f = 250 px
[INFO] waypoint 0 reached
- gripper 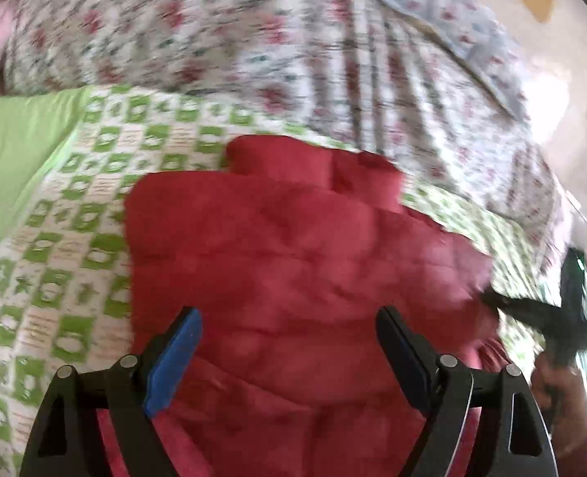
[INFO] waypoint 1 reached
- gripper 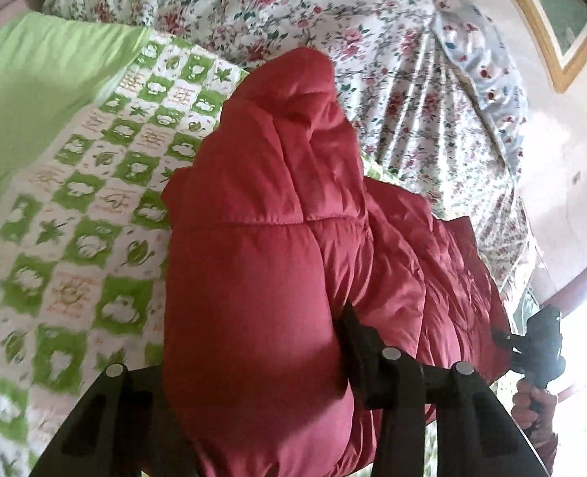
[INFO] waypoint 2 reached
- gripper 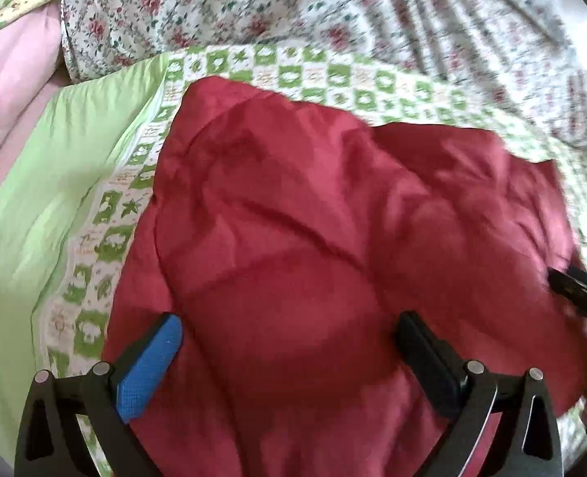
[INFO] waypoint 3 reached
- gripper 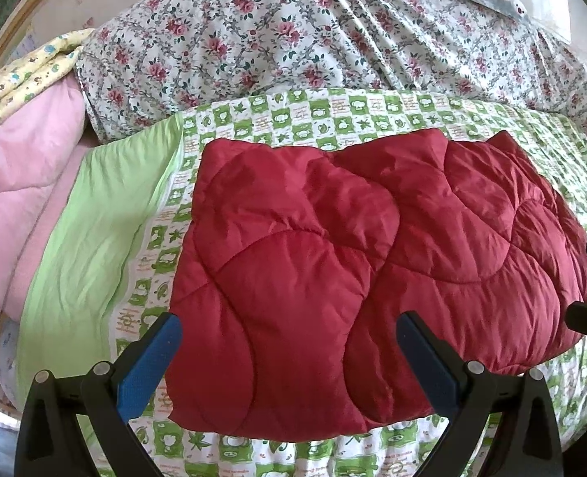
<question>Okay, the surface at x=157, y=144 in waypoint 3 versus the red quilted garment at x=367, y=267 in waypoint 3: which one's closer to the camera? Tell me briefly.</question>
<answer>Closer: the red quilted garment at x=367, y=267 in waypoint 3</answer>
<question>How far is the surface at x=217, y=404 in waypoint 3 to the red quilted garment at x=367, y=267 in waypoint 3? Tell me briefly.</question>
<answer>Approximately 14.6 cm.</answer>
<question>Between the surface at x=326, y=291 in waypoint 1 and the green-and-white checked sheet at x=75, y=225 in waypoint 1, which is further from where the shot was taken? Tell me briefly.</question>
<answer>the green-and-white checked sheet at x=75, y=225 in waypoint 1</answer>
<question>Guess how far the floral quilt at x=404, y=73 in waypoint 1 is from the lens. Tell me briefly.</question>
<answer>About 31.8 cm.</answer>
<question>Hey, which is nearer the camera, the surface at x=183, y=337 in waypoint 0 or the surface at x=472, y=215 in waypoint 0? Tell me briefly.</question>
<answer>It looks like the surface at x=183, y=337 in waypoint 0 is nearer.</answer>
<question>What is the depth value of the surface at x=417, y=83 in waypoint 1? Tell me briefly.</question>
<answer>Roughly 33.4 cm.</answer>
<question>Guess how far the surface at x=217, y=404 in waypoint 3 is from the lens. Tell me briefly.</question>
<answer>The surface at x=217, y=404 in waypoint 3 sits about 14.3 cm away.</answer>
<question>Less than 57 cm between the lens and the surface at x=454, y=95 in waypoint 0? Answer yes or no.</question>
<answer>Yes</answer>
